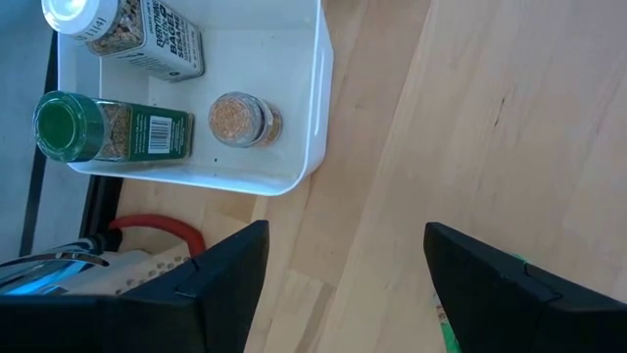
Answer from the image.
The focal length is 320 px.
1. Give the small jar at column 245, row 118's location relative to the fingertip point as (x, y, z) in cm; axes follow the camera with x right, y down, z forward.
(-5.9, -6.1, 11.0)
